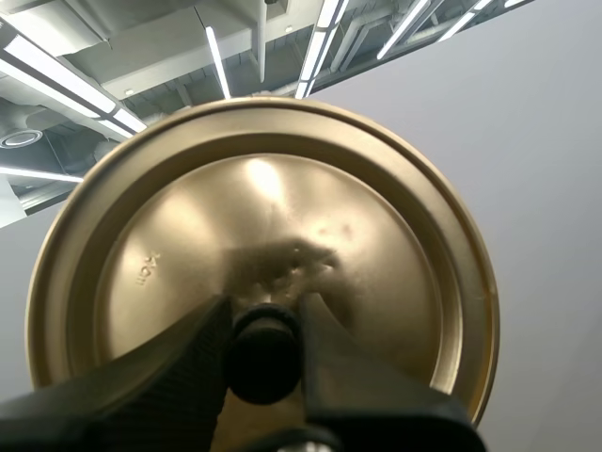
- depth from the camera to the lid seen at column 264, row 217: 6.0 in
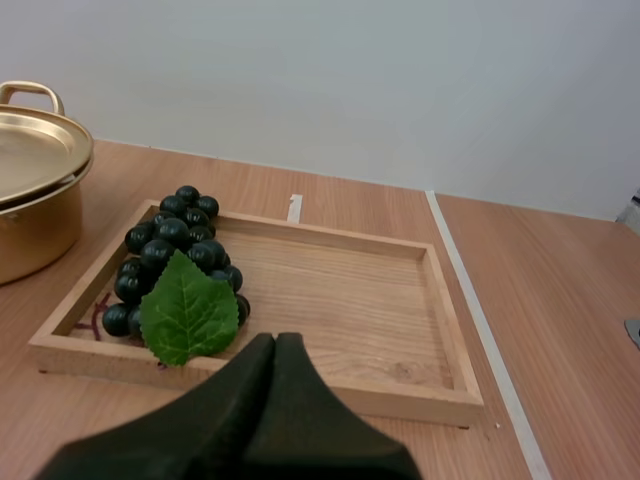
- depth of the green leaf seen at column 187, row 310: 8.5 in
